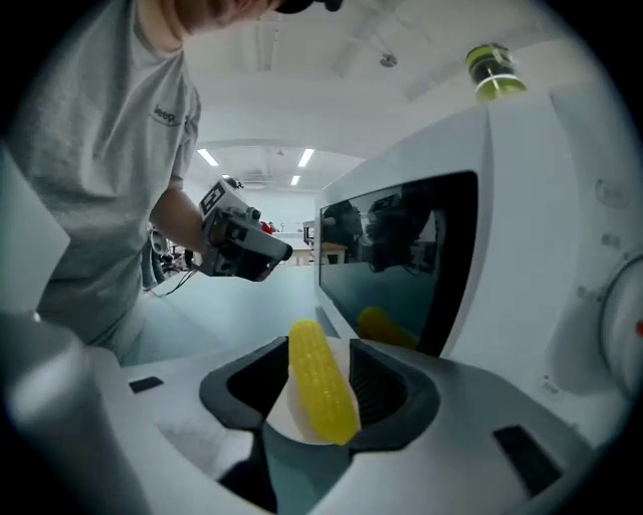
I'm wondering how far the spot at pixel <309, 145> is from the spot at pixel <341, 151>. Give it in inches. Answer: Roughly 20.4 in.
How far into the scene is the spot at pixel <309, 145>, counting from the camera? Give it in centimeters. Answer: Roughly 201.8 cm.
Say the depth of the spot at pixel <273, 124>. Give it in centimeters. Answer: Roughly 174.1 cm.
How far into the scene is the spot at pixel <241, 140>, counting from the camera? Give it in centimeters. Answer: Roughly 173.4 cm.
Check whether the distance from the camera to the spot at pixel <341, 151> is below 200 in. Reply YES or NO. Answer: YES.
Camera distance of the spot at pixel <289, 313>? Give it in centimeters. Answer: Roughly 34.3 cm.
